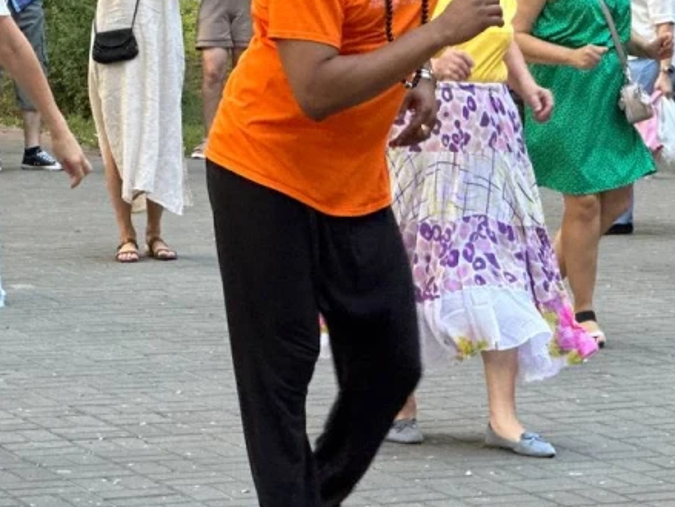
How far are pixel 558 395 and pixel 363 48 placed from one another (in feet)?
11.7

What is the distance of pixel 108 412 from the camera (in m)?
8.28

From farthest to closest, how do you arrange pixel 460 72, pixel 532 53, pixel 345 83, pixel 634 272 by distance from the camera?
pixel 634 272, pixel 532 53, pixel 460 72, pixel 345 83

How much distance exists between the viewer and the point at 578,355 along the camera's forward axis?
7.84m

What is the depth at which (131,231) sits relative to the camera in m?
12.4

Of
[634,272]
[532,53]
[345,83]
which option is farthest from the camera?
[634,272]

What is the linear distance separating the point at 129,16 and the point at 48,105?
531 centimetres

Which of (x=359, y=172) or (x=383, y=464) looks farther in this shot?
(x=383, y=464)

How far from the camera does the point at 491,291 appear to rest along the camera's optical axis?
24.9ft

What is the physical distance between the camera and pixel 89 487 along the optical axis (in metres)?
7.09

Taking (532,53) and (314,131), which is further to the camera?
(532,53)

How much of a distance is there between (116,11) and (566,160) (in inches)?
139

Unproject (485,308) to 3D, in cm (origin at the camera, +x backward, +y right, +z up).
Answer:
(-755, 46, -17)

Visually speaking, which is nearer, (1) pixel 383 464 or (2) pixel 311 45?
(2) pixel 311 45

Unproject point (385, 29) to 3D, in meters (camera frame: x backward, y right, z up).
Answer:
(-5.29, 0.10, 0.49)

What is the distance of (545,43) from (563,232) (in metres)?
0.88

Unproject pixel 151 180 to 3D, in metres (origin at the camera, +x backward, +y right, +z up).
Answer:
(-12.06, -0.92, 0.36)

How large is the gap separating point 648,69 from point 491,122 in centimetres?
560

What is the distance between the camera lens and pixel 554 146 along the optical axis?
952 centimetres

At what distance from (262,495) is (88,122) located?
13945mm

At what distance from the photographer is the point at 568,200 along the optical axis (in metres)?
9.51

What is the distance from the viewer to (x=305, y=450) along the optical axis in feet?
18.2

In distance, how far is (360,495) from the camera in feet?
23.0
